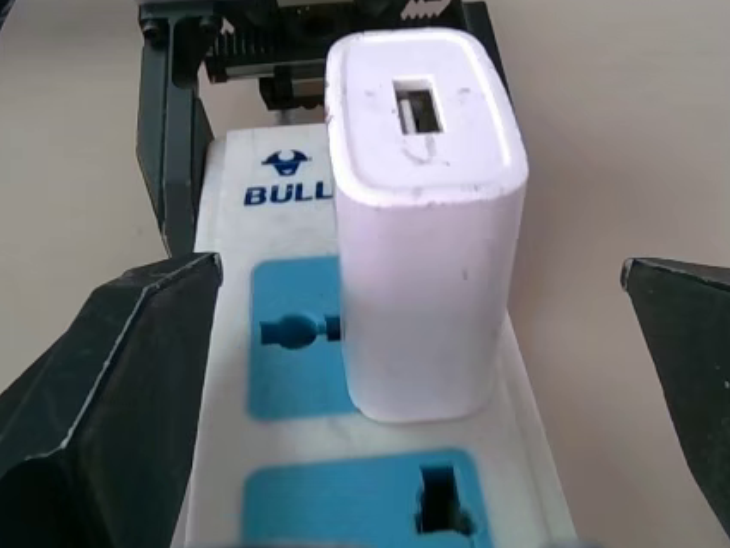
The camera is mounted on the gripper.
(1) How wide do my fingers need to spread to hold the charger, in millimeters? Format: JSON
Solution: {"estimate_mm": 25}
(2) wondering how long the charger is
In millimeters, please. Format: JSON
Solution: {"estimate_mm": 62}
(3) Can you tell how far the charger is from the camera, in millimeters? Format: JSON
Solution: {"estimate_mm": 87}
